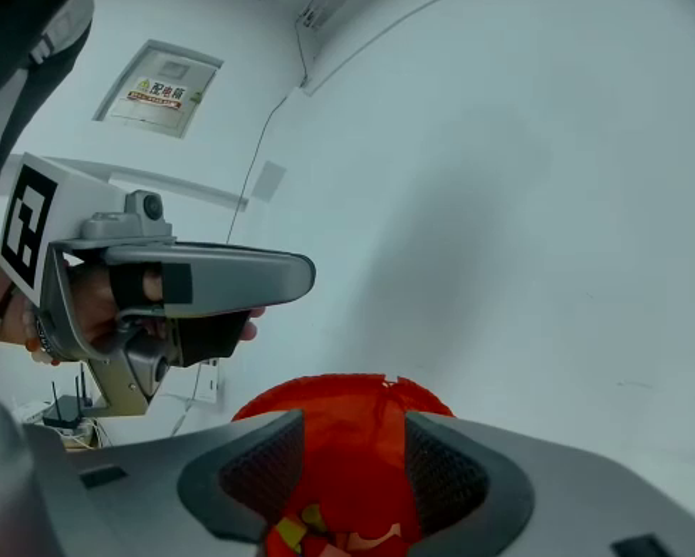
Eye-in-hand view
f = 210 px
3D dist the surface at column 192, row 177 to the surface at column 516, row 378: 49 inches
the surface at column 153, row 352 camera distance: 4 inches
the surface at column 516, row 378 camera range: 8 inches
